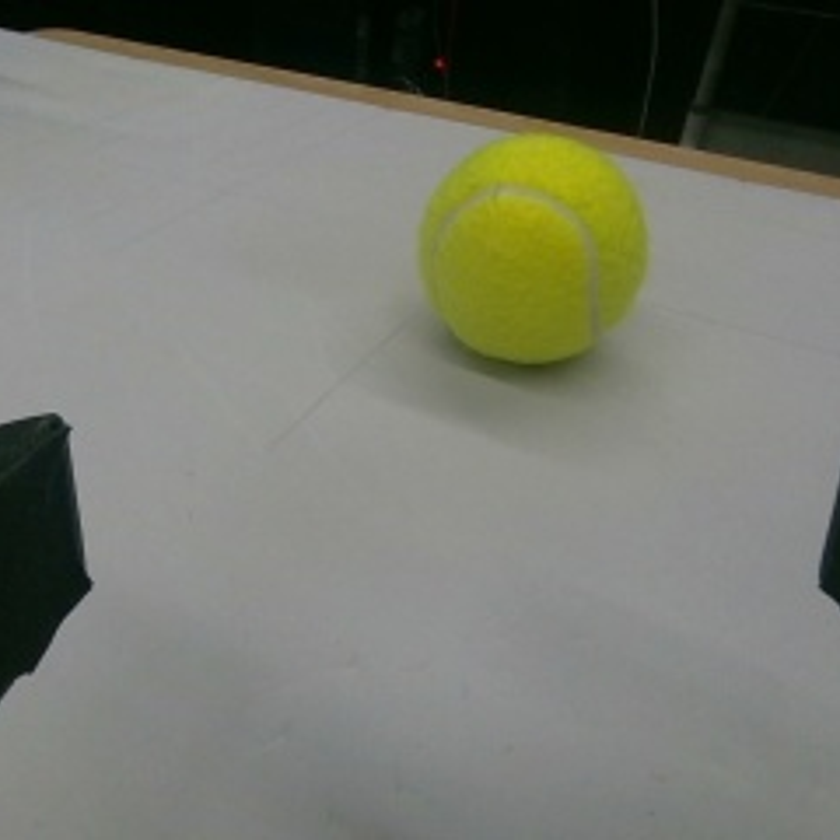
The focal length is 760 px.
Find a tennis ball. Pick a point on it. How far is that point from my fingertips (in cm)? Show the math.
Where the fingertips would meet: at (447, 463), depth ≈ 11.2 cm
Tennis ball: at (533, 222), depth ≈ 19.8 cm
Forward = object depth - fingertip depth = 19.8 - 11.2 = 8.6 cm
Right of the fingertips ≈ 2.9 cm
Down from the fingertips ≈ -5.8 cm
Straight-line distance = √(forward² + right² + down²) = √(8.6² + 2.9² + (-5.8)²) = 10.8 cm
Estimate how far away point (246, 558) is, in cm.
17.4
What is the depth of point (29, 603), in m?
0.077
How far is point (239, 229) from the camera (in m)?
0.309
